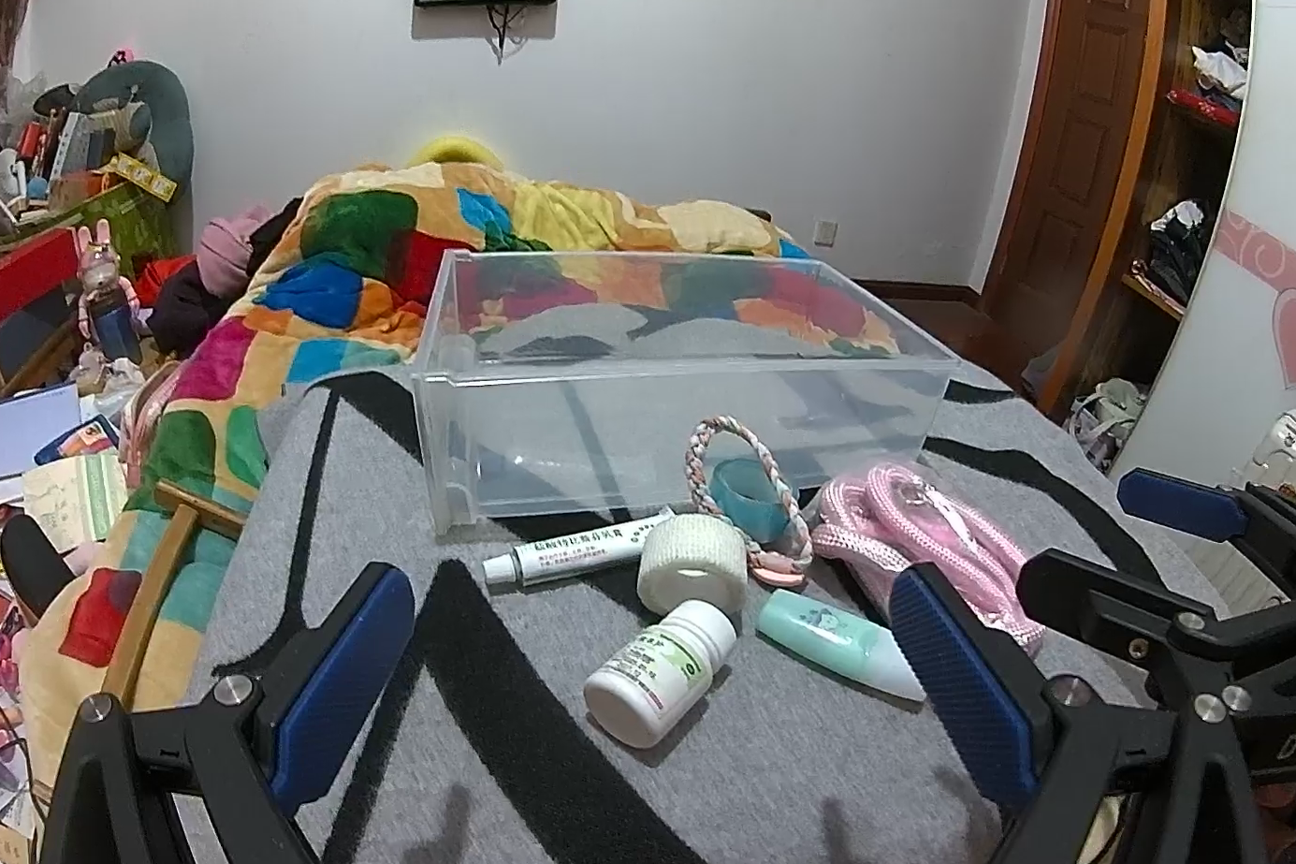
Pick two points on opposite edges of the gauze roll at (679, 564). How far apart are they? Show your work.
True size ≈ 3.7 cm
Edges: (640, 563), (747, 566)
Size in the image = √((747 − 640)² + (566 − 563)²) = 107 px
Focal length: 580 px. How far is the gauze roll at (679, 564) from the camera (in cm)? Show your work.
Distance = focal length × true size ÷ size in the image = 580 × 3.7 ÷ 107 = 20.1 cm
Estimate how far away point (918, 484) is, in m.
0.26
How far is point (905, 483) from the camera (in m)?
0.26
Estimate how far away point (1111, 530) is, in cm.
26.1
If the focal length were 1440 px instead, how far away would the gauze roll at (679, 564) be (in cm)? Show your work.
Distance = focal length × true size ÷ size in the image = 1440 × 3.7 ÷ 107 = 49.8 cm
